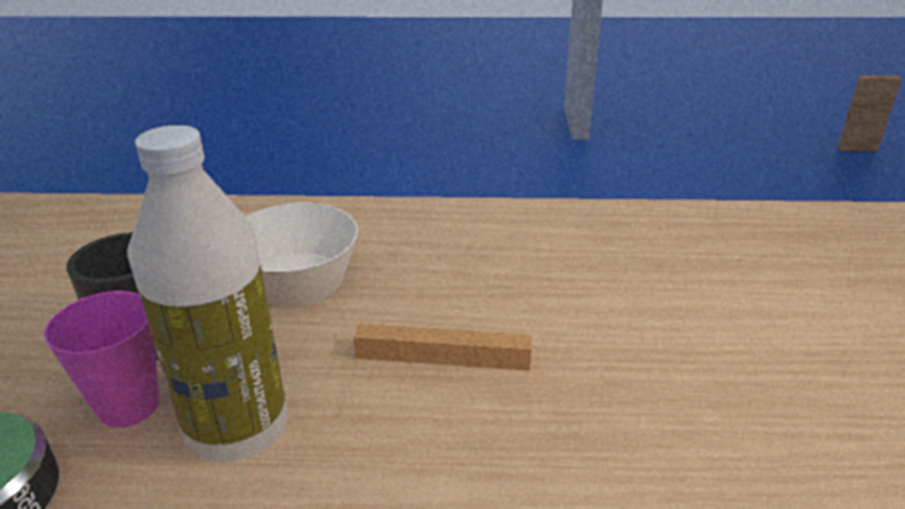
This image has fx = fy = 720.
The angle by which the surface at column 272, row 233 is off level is 70°.
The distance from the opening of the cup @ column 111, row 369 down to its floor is 6.3 cm.
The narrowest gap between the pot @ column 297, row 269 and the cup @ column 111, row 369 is 8.9 cm.
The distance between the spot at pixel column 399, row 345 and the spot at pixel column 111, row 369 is 18.2 cm.
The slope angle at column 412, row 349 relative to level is 90°.
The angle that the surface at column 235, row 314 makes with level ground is 90°.
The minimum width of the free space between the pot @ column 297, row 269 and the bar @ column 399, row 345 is 5.6 cm.
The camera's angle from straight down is 57°.
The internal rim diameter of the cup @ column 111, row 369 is 5.8 cm.
